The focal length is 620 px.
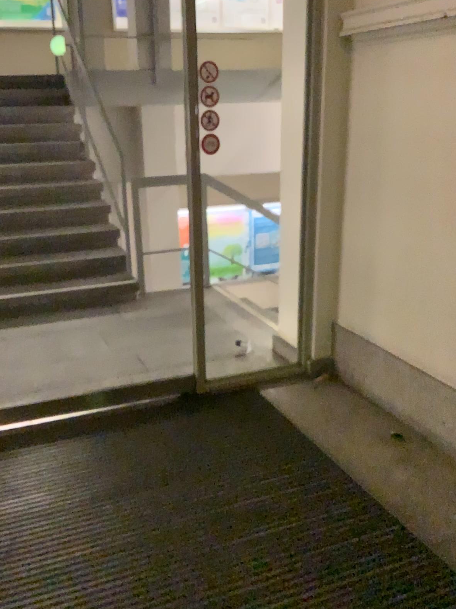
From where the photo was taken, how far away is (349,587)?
1.96 meters

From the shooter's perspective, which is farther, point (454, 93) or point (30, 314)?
point (30, 314)

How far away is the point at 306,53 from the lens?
3080 mm

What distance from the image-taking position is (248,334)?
4.17 metres

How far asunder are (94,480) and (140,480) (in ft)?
0.63

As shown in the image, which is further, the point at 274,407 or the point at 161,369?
the point at 161,369

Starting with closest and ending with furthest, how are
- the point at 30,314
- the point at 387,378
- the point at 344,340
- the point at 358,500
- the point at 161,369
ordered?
the point at 358,500 < the point at 387,378 < the point at 344,340 < the point at 161,369 < the point at 30,314

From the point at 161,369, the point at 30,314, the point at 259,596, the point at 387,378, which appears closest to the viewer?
the point at 259,596

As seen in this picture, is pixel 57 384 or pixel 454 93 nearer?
pixel 454 93

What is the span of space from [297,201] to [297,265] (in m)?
0.35

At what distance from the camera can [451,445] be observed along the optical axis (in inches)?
104

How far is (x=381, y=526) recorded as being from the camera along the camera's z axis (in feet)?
7.37

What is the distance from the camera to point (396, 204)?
111 inches

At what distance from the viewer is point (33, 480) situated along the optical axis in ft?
8.37

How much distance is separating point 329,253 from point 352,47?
102 cm

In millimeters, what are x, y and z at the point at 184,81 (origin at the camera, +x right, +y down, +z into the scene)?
(-199, -1016, 2852)

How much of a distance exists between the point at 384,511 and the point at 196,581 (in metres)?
0.77

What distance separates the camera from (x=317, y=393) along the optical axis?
3.33m

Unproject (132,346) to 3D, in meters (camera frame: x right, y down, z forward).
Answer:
(-0.62, 0.27, 4.03)

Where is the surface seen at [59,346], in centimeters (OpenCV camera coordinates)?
(-110, 27, 405)

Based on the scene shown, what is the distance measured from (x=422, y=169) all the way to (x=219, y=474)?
1533 mm

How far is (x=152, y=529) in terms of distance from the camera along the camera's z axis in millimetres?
2251

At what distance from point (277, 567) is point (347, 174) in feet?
6.37
